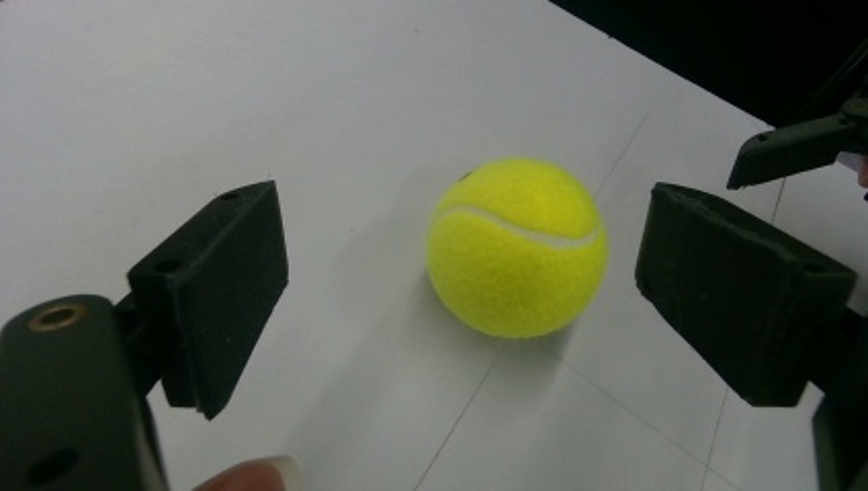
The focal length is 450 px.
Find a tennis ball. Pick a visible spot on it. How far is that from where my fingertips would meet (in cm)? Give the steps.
Where the fingertips would meet: pixel (453, 226), depth ≈ 10.8 cm
Tennis ball: pixel (516, 254), depth ≈ 13.8 cm
Forward = object depth − fingertip depth = 13.8 − 10.8 = 3.0 cm
Right of the fingertips ≈ 2.1 cm
Down from the fingertips ≈ 0.7 cm
Total distance = √(forward² + right² + down²) = √(3.0² + 2.1² + 0.7²) = 3.7 cm
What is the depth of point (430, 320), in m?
0.183
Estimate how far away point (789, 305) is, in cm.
6.7
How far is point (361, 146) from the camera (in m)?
0.223
